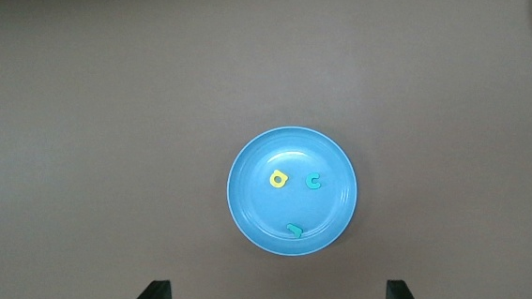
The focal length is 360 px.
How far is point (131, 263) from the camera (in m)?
0.586
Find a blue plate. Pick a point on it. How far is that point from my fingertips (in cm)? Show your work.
Where the fingertips would meet: pixel (280, 287), depth ≈ 16.4 cm
Blue plate: pixel (293, 181), depth ≈ 57.0 cm
Forward = object depth - fingertip depth = 57.0 - 16.4 = 40.6 cm
Right of the fingertips ≈ -0.5 cm
Down from the fingertips ≈ -1.4 cm
Straight-line distance = sqrt(forward^2 + right^2 + down^2) = sqrt(40.6^2 + (-0.5)^2 + (-1.4)^2) = 40.6 cm
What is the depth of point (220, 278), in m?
0.583
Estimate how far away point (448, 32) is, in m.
0.568
